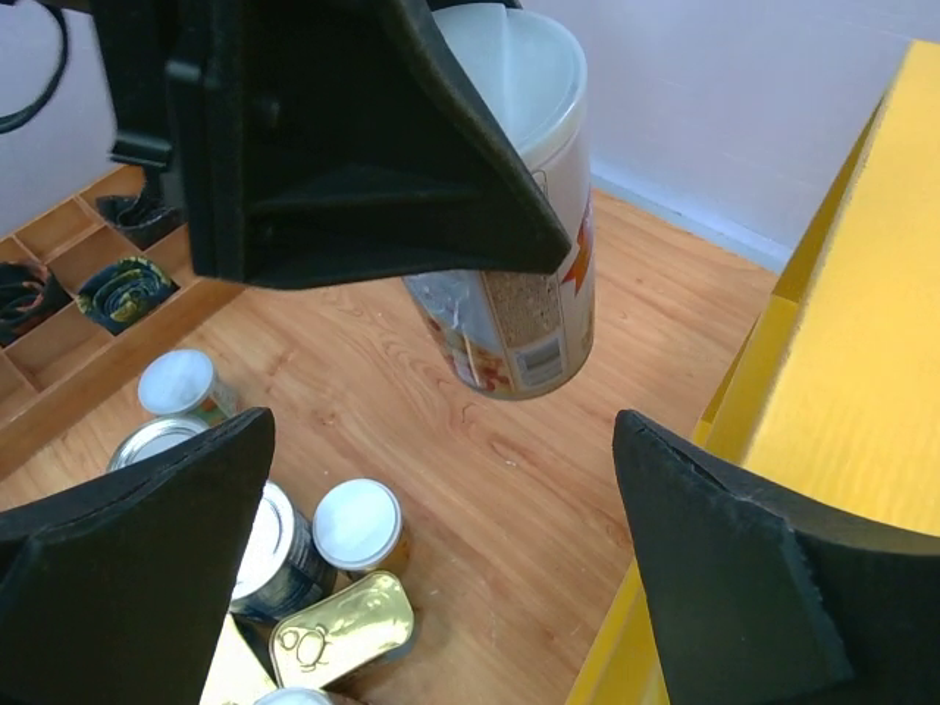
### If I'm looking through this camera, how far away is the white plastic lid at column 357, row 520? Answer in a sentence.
The depth of the white plastic lid at column 357, row 520 is 42.2cm.

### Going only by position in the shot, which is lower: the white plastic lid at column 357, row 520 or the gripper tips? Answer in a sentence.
In the shot, the white plastic lid at column 357, row 520 appears lower than the gripper tips.

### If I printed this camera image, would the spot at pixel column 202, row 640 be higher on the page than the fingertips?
No.

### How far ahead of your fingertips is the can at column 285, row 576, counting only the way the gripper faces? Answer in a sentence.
Measured along the approach axis, the fingertips are short of the can at column 285, row 576 by 5.1cm.

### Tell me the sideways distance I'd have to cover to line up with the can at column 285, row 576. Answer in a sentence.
To be in line with the can at column 285, row 576, the fingertips should slide 11.6cm to the left.

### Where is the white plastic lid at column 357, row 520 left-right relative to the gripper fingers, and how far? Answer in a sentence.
The left/right displacement of the white plastic lid at column 357, row 520 relative to the tool tip is 7.4cm to the left.

